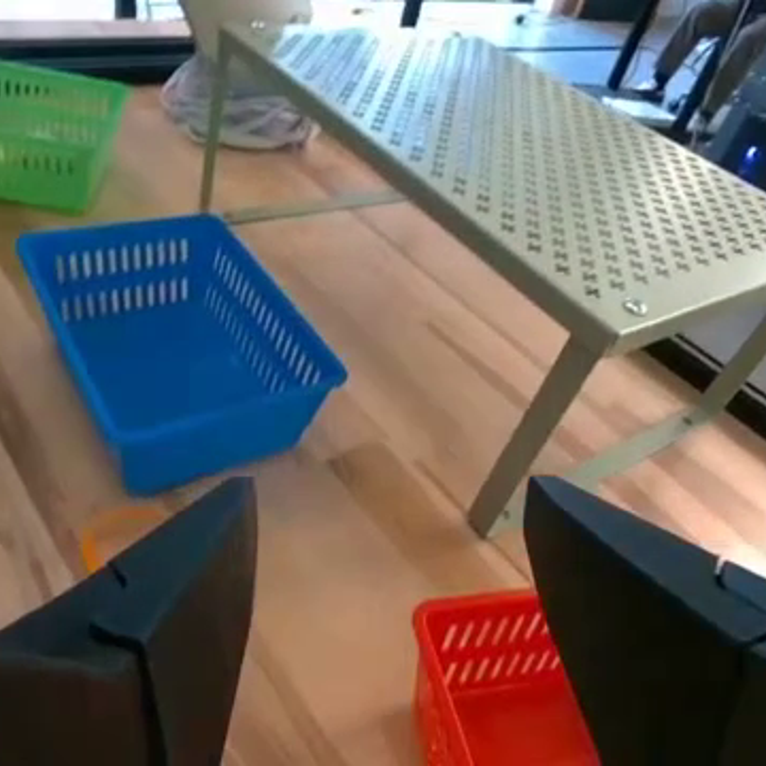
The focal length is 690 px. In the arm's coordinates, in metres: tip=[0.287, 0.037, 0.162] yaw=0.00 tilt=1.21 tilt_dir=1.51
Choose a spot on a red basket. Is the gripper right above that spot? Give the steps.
Red basket: pixel (498, 713)
Where the gripper would land: below the picture
Offset right in the picture: about 0.083 m
Offset up in the picture: about 0.048 m
Picture right, in the arm's axes = (cos(yaw), sin(yaw)) = (cos(0.00), sin(0.00)) = (1.000, 0.000)
Picture up, in the arm's axes = (-sin(yaw), cos(yaw)) = (0.000, 1.000)
Move = offset right * picture right + offset up * picture up = 0.083 * (1.000, 0.000) + 0.048 * (0.000, 1.000) = (0.083, 0.048) m
New position = tip + move = (0.287, 0.037) + (0.083, 0.048) = (0.370, 0.085) m
Distance to move = sqrt(0.083^2 + 0.048^2) = 0.096 m
Lined up (within 0.02 m)? 0.096 >= 0.02, so no
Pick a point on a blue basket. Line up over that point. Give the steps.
Blue basket: pixel (205, 369)
Where the gripper would land: below the picture
Offset right in the picture: about -0.059 m
Offset up in the picture: about 0.224 m
Picture right, in the arm's axes = (cos(yaw), sin(yaw)) = (cos(0.00), sin(0.00)) = (1.000, 0.000)
Picture up, in the arm's axes = (-sin(yaw), cos(yaw)) = (0.000, 1.000)
Move = offset right * picture right + offset up * picture up = -0.059 * (1.000, 0.000) + 0.224 * (0.000, 1.000) = (-0.059, 0.224) m
New position = tip + move = (0.287, 0.037) + (-0.059, 0.224) = (0.228, 0.261) m
Distance to move = sqrt((-0.059)^2 + 0.224^2) = 0.232 m
Already lined up (within 0.02 m)? 0.232 >= 0.02, so no
